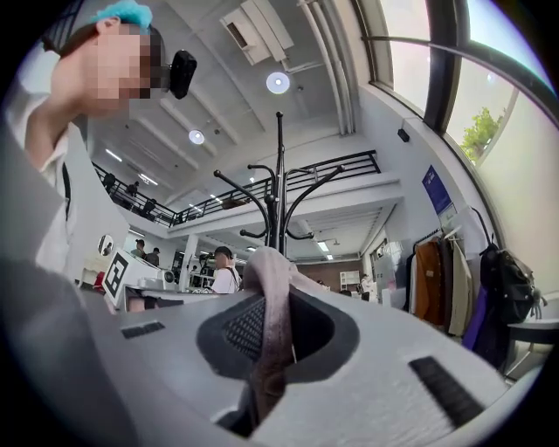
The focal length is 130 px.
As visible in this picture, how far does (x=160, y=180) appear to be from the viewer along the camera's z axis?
6.124 metres

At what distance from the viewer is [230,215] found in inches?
121.35

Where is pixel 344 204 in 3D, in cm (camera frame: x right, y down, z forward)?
(104.6, -23.3, 202.7)

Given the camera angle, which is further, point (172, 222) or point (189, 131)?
point (172, 222)

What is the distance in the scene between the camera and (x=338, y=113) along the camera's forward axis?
250.8 centimetres

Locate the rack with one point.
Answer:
[277, 205]

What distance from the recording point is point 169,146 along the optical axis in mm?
4365

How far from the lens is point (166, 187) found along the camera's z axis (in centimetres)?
673.1

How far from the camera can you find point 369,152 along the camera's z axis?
2333 mm

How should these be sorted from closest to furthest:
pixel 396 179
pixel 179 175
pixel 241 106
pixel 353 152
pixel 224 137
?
pixel 396 179 < pixel 353 152 < pixel 241 106 < pixel 224 137 < pixel 179 175

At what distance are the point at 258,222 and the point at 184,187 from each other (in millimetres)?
5830

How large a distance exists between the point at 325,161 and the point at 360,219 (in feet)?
5.325

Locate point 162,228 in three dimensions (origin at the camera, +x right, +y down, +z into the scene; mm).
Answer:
(-5084, 401, 4570)

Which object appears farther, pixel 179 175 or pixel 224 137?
pixel 179 175

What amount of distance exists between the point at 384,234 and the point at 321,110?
402.7 centimetres

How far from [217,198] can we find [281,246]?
461.0 cm

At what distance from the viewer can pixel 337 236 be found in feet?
12.882

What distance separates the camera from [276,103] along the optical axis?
10.703 feet
